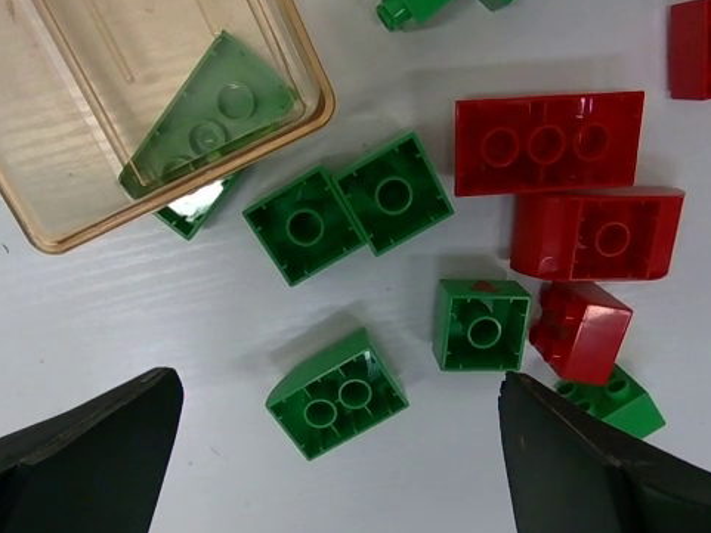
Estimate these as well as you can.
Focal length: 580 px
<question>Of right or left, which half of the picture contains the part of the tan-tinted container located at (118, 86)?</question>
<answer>left</answer>
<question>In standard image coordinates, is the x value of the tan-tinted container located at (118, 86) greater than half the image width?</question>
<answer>no</answer>
